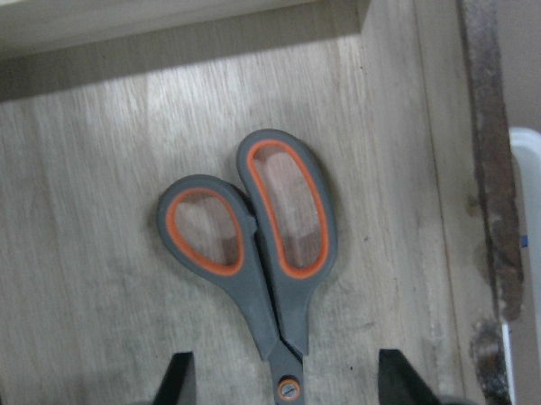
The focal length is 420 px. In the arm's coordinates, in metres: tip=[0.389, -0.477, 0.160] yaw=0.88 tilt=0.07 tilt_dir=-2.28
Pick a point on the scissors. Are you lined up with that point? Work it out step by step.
Scissors: at (271, 287)
Spot straight below the gripper: (286, 336)
Offset right in the image ≈ -0.007 m
Offset up in the image ≈ 0.023 m
Image right, in the arm's axes = (cos(yaw), sin(yaw)) = (cos(0.88), sin(0.88)) = (0.637, 0.771)
Image up, in the arm's axes = (-sin(yaw), cos(yaw)) = (-0.771, 0.637)
Move = offset right × image right + offset up × image up = -0.007 × (0.637, 0.771) + 0.023 × (-0.771, 0.637) = (-0.022, 0.009) m
New position = tip + move = (0.389, -0.477) + (-0.022, 0.009) = (0.367, -0.468) m
Distance to move = √((-0.022)² + 0.009²) = 0.024 m
Lined up (within 0.02 m)? 0.024 ≥ 0.02, so no
